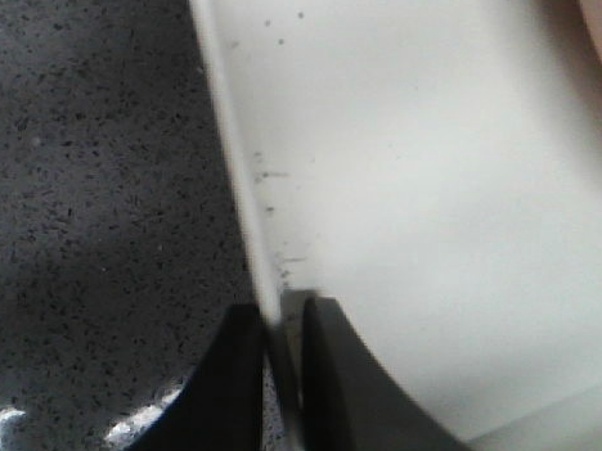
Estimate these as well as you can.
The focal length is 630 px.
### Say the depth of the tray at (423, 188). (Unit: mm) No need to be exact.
132 millimeters

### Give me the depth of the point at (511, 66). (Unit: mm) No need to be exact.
137 millimeters

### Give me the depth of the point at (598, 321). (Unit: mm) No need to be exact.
149 millimeters

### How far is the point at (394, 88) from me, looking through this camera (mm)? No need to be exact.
129 millimeters

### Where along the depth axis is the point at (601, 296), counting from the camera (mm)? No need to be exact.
148 millimeters

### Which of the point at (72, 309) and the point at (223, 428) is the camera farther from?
the point at (72, 309)

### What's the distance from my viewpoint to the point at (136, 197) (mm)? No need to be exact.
228 millimeters

